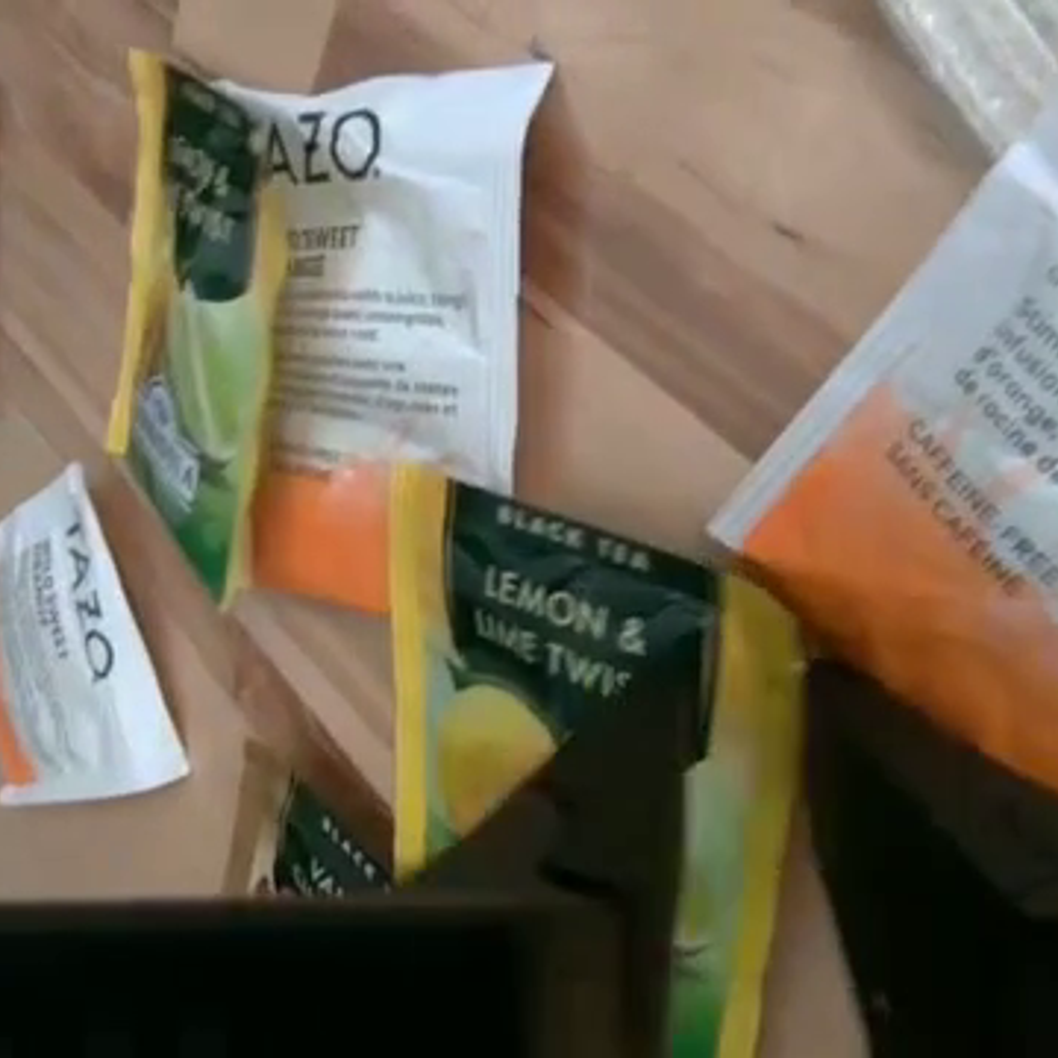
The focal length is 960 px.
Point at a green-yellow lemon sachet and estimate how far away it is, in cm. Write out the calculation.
Position in the image: (210, 210)
Opposite edges: (185, 554), (211, 88)
Apparent size = sqrt((211 - 185)^2 + (554 - 88)^2) = 467 px
Physical size ≈ 7.7 cm
Distance = focal length * physical size / apparent size = 960 * 7.7 / 467 = 15.8 cm
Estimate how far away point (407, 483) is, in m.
0.136
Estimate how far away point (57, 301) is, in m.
0.196
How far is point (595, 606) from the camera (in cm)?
11.5
